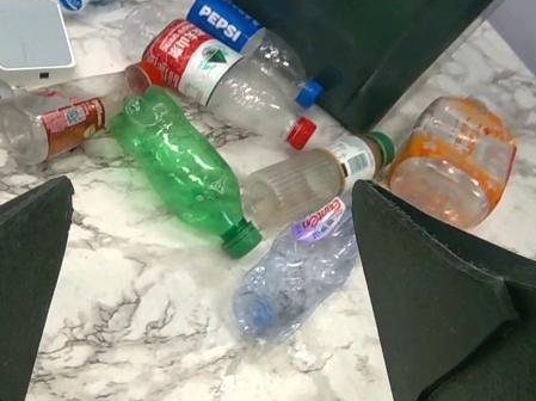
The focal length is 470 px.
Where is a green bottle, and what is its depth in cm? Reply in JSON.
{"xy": [185, 170], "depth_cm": 37.5}
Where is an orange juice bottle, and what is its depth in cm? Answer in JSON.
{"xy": [450, 172], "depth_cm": 45.2}
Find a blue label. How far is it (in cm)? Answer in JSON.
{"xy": [214, 14], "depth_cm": 51.4}
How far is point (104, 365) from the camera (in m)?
0.317
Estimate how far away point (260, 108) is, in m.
0.465
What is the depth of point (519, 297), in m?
0.064
